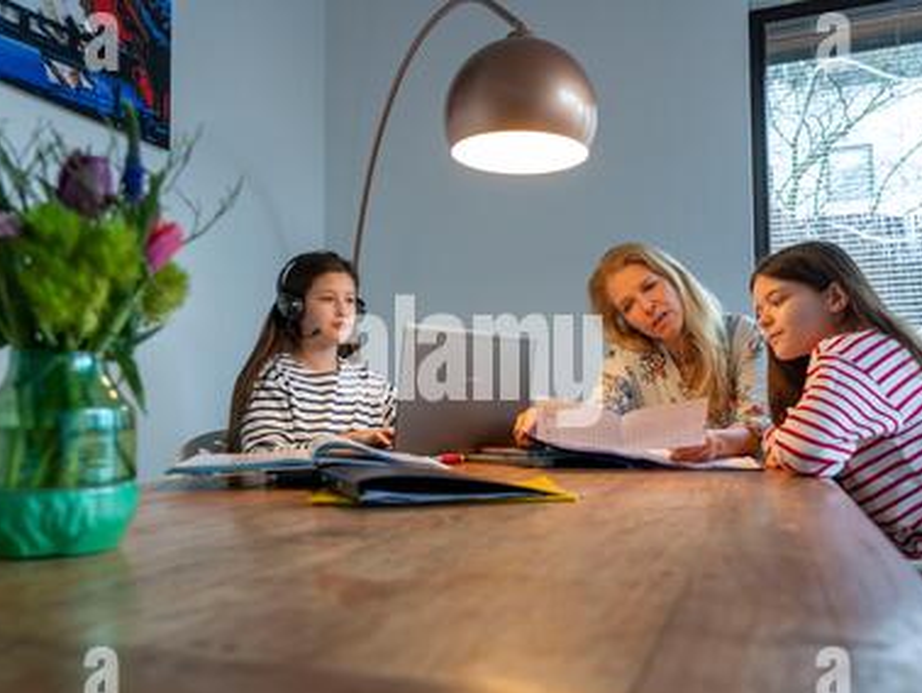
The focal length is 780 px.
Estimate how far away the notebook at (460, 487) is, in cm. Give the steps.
Endpoints: (316, 492), (571, 492)
True size ~ 26.3 cm
Size in pixels = 571 - 316 = 255 px
Depth = focal length * true size / size in pixels = 780 * 26.3 / 255 = 80.4 cm
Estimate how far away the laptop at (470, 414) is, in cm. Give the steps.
Endpoints: (400, 400), (529, 400)
True size ~ 23.9 cm
Size in pixels = 529 - 400 = 129 px
Depth = focal length * true size / size in pixels = 780 * 23.9 / 129 = 144.5 cm
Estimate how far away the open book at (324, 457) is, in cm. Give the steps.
Endpoints: (167, 471), (437, 459)
True size ~ 35.3 cm
Size in pixels = sqrt((437 - 167)**2 + (471 - 459)**2) = 270 px
Depth = focal length * true size / size in pixels = 780 * 35.3 / 270 = 102.0 cm
